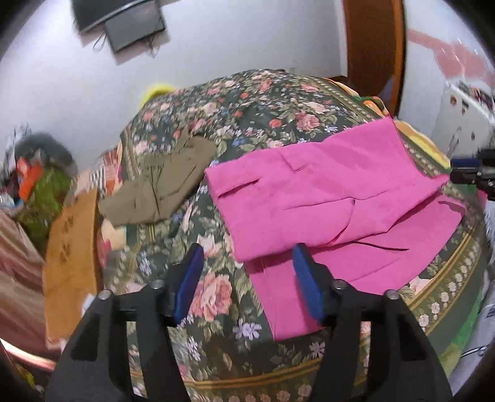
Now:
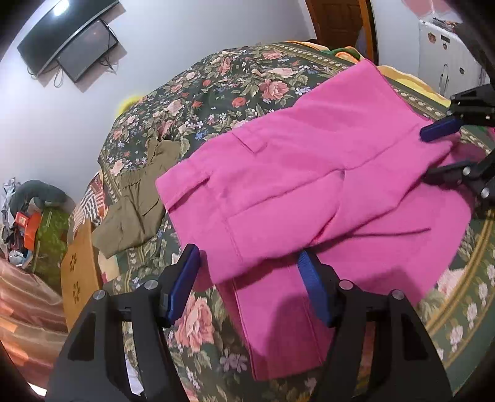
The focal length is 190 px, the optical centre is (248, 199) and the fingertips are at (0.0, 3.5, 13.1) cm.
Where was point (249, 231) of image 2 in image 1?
[287, 225]
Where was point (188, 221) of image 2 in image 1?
[237, 208]
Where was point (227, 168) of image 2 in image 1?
[274, 177]
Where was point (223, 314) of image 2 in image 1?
[244, 288]
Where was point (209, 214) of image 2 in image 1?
[256, 206]
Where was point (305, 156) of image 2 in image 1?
[330, 183]
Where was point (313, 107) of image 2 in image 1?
[340, 146]
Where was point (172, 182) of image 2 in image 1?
[222, 176]
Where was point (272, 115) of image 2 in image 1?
[308, 144]
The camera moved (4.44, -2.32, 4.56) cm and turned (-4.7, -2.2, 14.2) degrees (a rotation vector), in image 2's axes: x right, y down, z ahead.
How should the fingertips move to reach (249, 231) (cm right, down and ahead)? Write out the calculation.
Match in image 1: (287, 225)
Lens distortion: small
Corrected for the turn = (287, 225) rotated by (4.7, 2.2, -14.2) degrees = (298, 198)
Shift in x = 298 − 249 = 49 px
Pixels from centre = 298 − 248 = 50 px
Depth = (focal length × move right − pixels from centre × move ahead) ÷ shift = (190 × 4.44 − 50 × 4.56) ÷ 49 = (843.6 − 228) ÷ 49 = 615.6 ÷ 49 = 12.6 cm
Right of the camera = (x − centre x) × depth ÷ focal length = (249 − 248) × 12.6 ÷ 190 = 0.1 cm
Down from the camera = (y − centre y) × depth ÷ focal length = (231 − 199) × 12.6 ÷ 190 = 2.1 cm
From the fingertips = (right, down, depth) − fingertips = (0.1, 2.1, 12.6) − (0.0, 3.5, 13.1) = (0.1, -1.4, -0.5) cm
Would closing now pinch that exact spot? maybe
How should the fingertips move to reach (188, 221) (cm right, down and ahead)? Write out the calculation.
Match in image 1: (237, 208)
Lens distortion: small
Corrected for the turn = (237, 208) rotated by (4.7, 2.2, -14.2) degrees = (245, 194)
Shift in x = 245 − 188 = 57 px
Pixels from centre = 245 − 248 = -3 px
Depth = (focal length × move right − pixels from centre × move ahead) ÷ shift = (190 × 4.44 − (-3) × 4.56) ÷ 57 = (843.6 − (-13.68)) ÷ 57 = 857.28 ÷ 57 = 15.0 cm
Right of the camera ≈ -5.0 cm
Down from the camera ≈ 1.8 cm
From the fingertips = (right, down, depth) − fingertips = (-5.0, 1.8, 15.0) − (0.0, 3.5, 13.1) = (-5.0, -1.7, 1.9) cm
Would closing now pinch that exact spot? no
